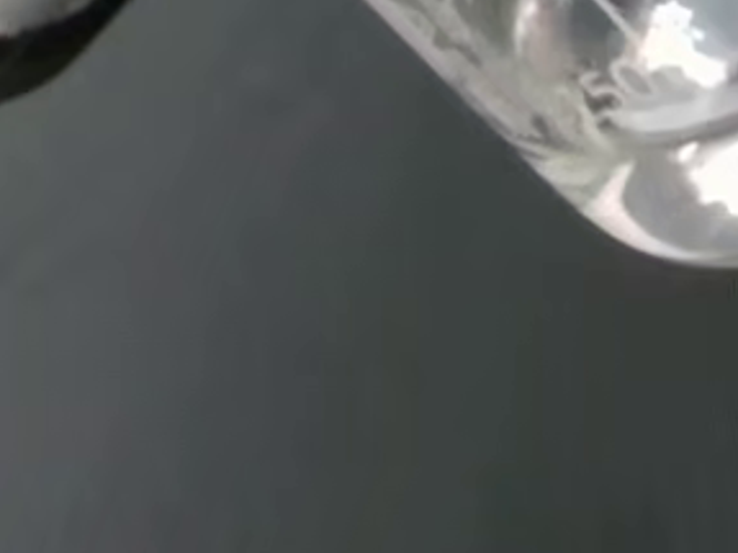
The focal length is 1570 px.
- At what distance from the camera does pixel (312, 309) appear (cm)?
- I'd estimate 28.7 cm.
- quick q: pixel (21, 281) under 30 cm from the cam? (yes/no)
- no
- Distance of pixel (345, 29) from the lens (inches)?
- It's 14.7 in away.
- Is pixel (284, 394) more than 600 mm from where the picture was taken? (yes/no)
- no
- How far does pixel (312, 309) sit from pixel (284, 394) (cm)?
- Somewhere around 2.0 cm.
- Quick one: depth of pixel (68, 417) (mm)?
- 352 mm from the camera.
